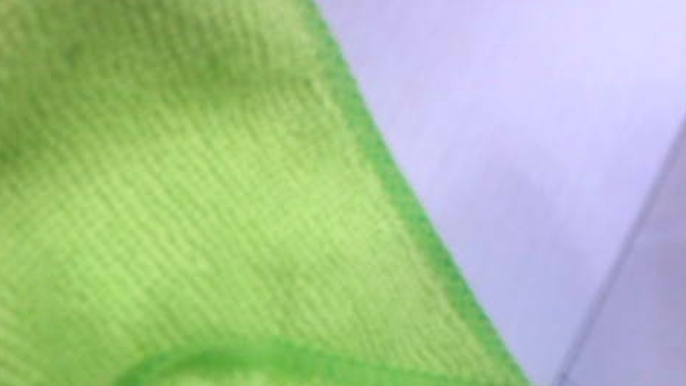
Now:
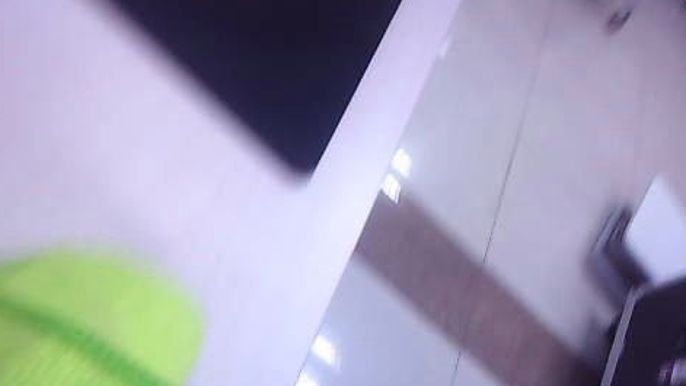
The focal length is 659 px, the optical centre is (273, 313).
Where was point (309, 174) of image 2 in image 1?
out of view
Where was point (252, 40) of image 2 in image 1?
out of view
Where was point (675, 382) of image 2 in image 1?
out of view
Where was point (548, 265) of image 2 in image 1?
out of view
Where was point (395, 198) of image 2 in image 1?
out of view
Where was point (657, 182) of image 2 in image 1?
out of view
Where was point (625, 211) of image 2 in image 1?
out of view
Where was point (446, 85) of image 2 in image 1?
out of view
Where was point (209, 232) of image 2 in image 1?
out of view
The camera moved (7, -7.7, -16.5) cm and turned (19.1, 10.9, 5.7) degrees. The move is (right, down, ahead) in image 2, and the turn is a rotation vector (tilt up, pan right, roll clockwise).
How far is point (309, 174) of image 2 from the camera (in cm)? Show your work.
Match in image 1: out of view, so can't triangulate
Estimated depth ≈ 42.2 cm
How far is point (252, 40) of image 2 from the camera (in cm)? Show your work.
Match in image 1: out of view, so can't triangulate
Estimated depth ≈ 42.3 cm
